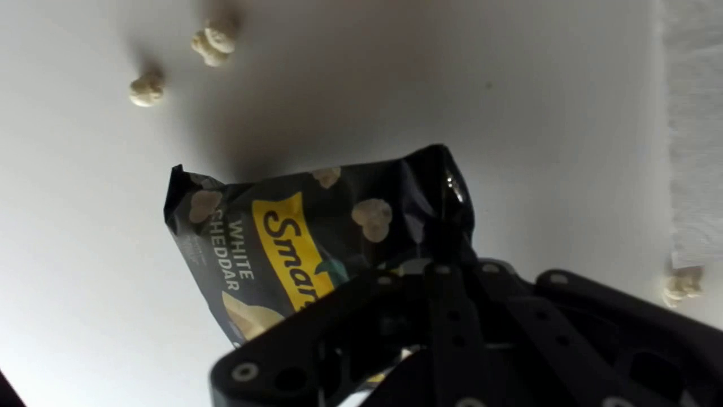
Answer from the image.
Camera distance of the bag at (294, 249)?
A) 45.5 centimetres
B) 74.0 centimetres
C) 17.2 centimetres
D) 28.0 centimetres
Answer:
C
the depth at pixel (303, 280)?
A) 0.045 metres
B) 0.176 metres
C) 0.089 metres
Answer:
B
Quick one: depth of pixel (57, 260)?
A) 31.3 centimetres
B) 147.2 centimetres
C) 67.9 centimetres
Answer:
A
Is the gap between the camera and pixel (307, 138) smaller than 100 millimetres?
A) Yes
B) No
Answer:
B
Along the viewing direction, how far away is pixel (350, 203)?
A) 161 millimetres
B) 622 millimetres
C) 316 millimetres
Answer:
A
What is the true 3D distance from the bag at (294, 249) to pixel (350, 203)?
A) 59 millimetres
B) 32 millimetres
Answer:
B
